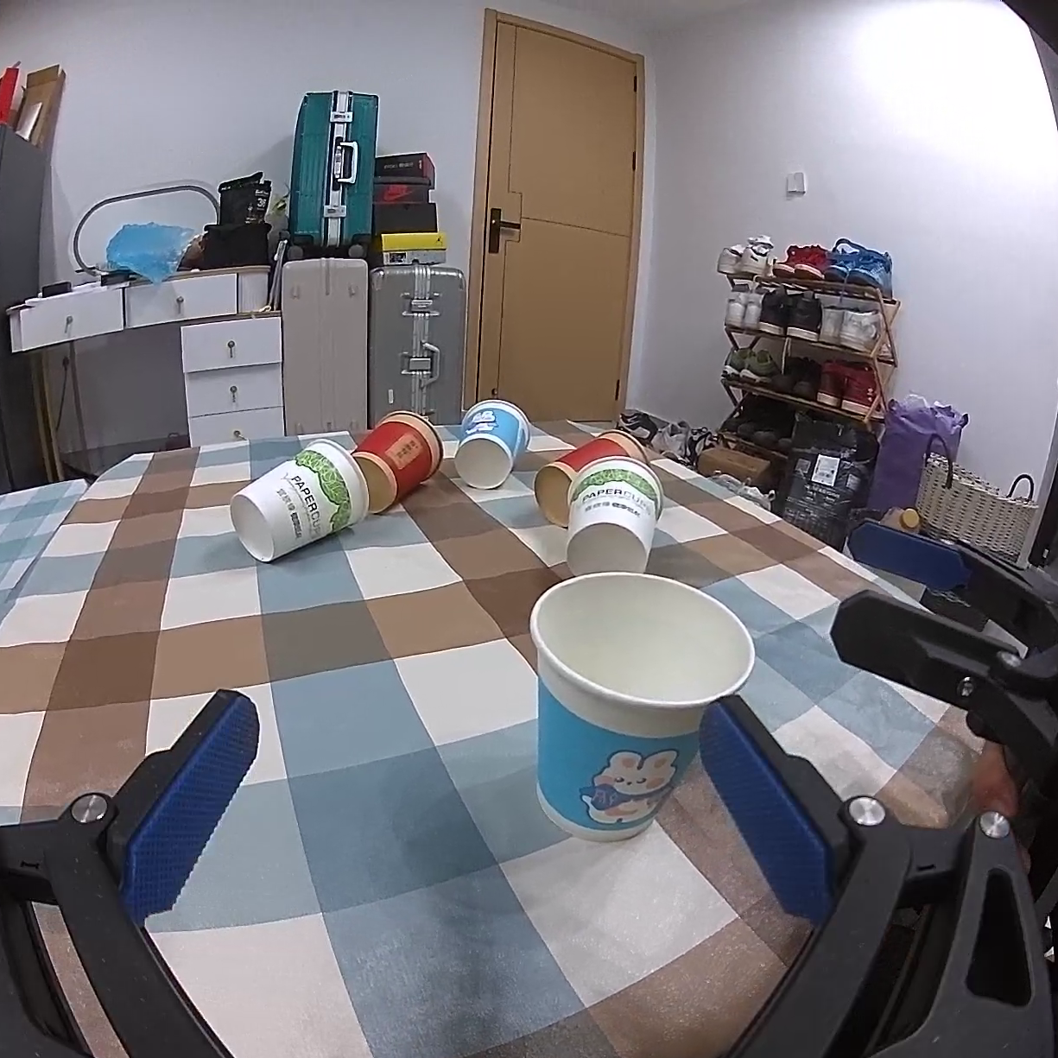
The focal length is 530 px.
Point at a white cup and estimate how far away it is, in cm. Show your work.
Position in the image: (613, 497)
Edge pixels: (568, 514), (657, 518)
Apparent span = sqrt((657 - 568)^2 + (518 - 514)^2) = 89 px
Actual span ≈ 6.1 cm
Depth = focal length * actual span / apparent span = 530 * 6.1 / 89 = 36.3 cm
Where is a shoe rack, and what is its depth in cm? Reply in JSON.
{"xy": [882, 357], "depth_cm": 134.8}
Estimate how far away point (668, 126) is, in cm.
211.2
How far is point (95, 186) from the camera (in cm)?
134.5
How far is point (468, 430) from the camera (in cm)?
51.4
